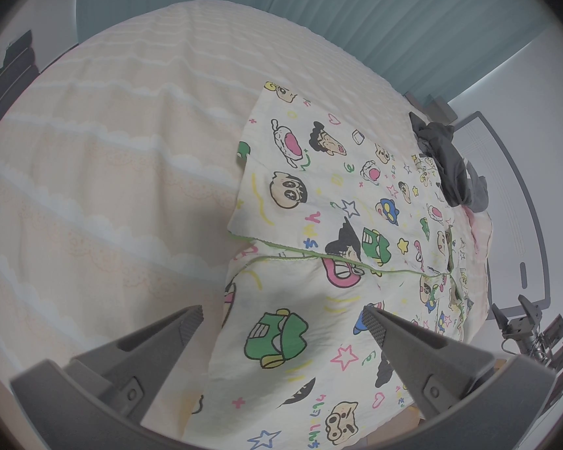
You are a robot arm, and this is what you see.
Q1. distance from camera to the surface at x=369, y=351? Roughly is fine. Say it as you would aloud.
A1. Fourteen centimetres.

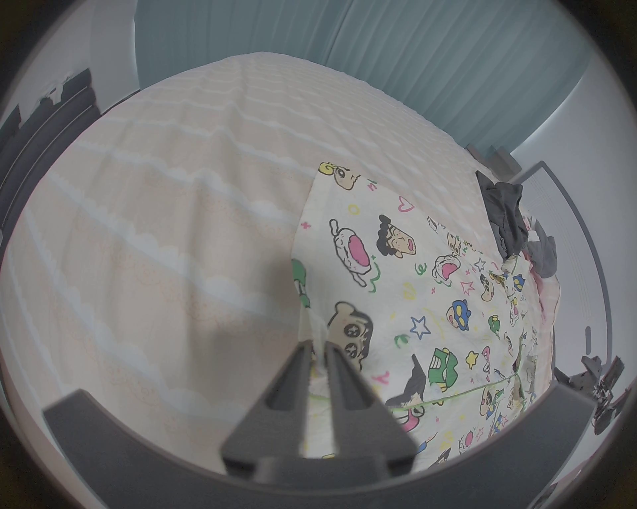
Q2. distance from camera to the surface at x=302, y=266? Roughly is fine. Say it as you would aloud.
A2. Twelve centimetres.

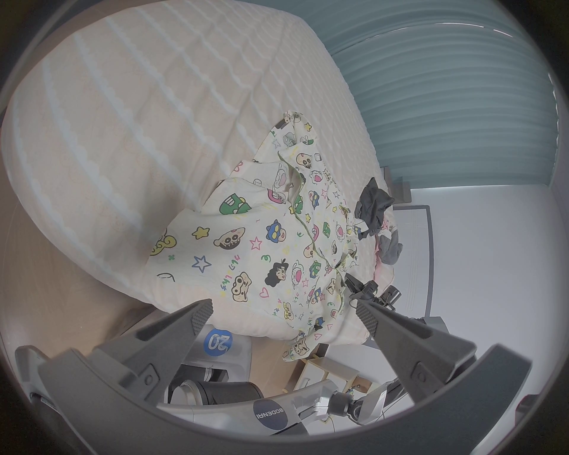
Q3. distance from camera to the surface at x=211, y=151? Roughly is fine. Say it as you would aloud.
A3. Twenty-one centimetres.

